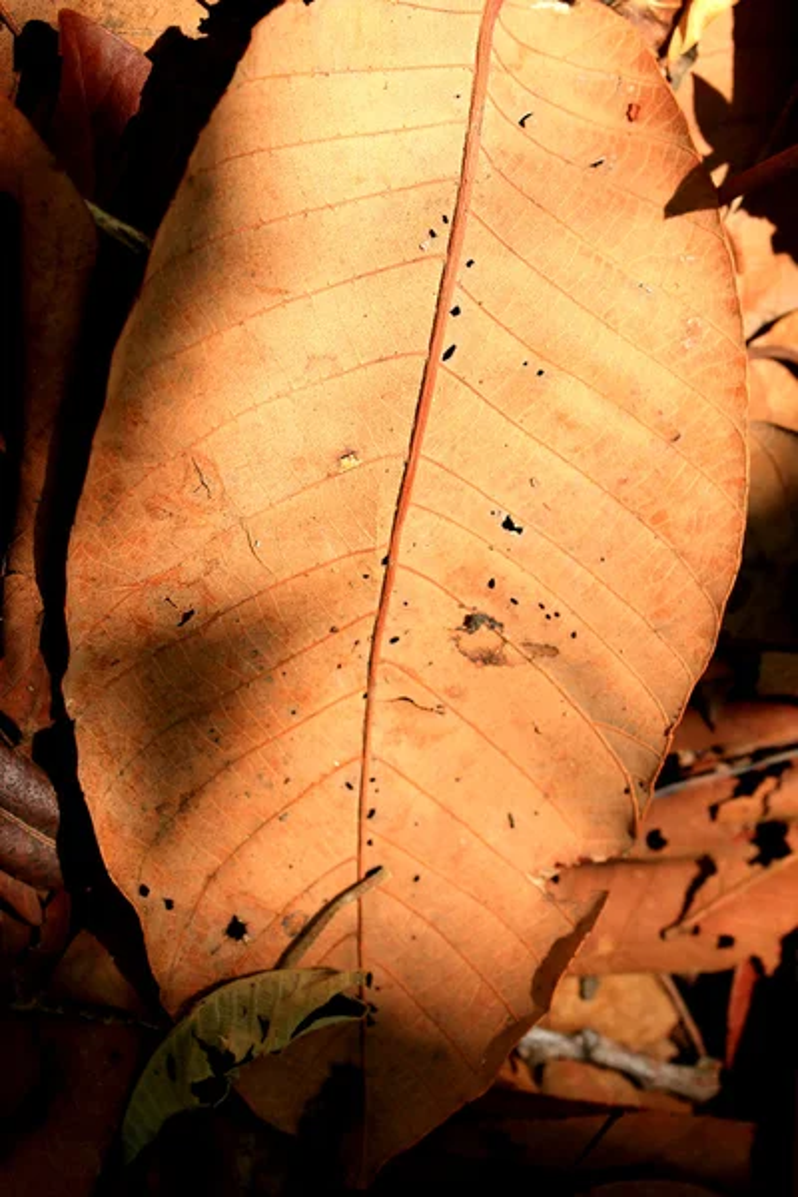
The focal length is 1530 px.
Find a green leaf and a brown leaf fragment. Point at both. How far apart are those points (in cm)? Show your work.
Green leaf: pixel (232, 1042), depth ≈ 29.3 cm
Brown leaf fragment: pixel (94, 102), depth ≈ 30.8 cm
Offset in the image plane ≈ 18.7 cm
Depth offset = 30.8 - 29.3 = 1.5 cm
Distance = √(offset in the image plane² + depth offset²) = √(18.7² + 1.5²) = 18.8 cm
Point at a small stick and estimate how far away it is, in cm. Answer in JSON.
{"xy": [621, 1062], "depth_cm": 36.9}
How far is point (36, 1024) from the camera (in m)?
0.325
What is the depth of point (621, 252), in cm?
28.0
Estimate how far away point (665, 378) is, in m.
0.280
